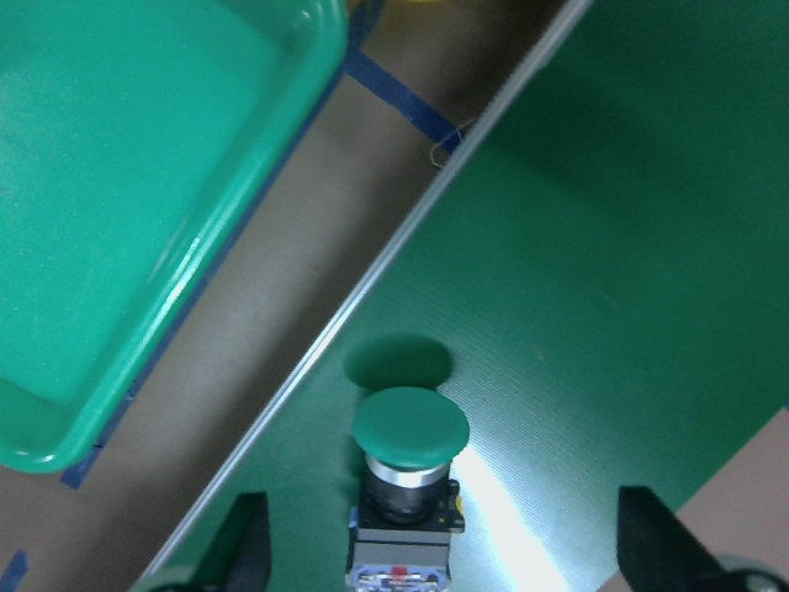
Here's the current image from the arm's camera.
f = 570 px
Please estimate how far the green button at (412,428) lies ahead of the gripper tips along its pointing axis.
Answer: Looks like 3 cm.
